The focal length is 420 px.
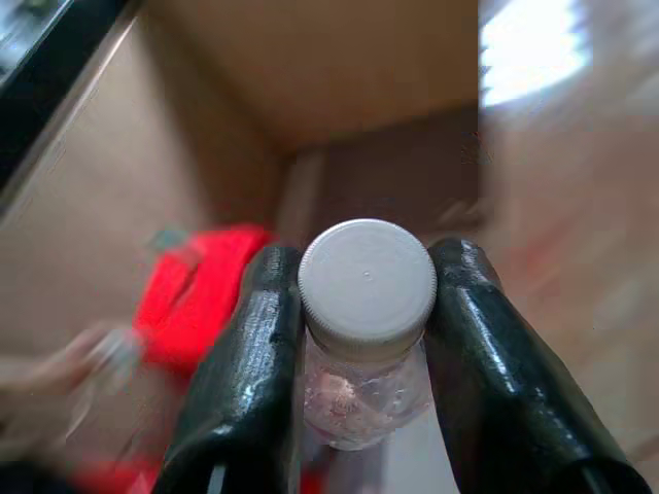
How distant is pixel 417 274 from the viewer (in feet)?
0.273

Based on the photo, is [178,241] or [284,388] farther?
[178,241]

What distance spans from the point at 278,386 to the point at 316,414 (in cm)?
6.4

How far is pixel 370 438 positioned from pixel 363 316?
0.060 meters

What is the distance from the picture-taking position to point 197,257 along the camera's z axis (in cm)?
88.0

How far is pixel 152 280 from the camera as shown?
915 mm

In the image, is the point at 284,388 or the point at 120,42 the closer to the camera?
the point at 284,388

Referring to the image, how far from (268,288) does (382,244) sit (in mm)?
26

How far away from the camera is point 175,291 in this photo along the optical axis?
86.3cm

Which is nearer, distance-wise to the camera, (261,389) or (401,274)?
(261,389)

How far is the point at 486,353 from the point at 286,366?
0.099 ft

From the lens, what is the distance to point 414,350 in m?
0.100

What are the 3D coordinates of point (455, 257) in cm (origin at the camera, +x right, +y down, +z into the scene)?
(2.6, 0.2, 8.8)

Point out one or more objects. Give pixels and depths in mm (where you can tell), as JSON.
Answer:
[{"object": "small clear water bottle", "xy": [368, 396]}, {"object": "white cap", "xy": [368, 280], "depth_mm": 83}]

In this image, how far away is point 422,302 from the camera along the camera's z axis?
8.0cm

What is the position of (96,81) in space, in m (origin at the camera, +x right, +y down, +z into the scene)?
(-0.553, -0.389, 0.961)

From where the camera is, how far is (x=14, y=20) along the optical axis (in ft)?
2.932

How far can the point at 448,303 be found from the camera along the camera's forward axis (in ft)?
0.250
